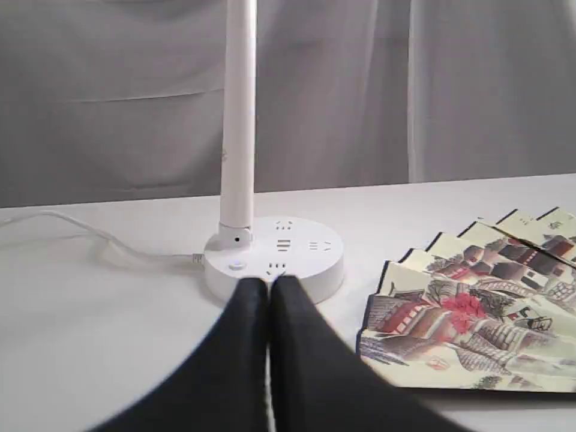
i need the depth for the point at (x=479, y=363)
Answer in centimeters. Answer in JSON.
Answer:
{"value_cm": 43.4}
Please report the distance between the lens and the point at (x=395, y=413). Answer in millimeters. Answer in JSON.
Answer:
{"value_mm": 67}
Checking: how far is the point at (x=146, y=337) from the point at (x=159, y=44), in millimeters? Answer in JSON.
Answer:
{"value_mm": 1138}
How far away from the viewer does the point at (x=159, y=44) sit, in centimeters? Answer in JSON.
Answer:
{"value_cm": 142.9}
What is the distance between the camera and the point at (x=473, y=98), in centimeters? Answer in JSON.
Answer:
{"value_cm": 144.3}
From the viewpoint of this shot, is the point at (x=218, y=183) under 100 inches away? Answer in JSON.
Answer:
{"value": true}
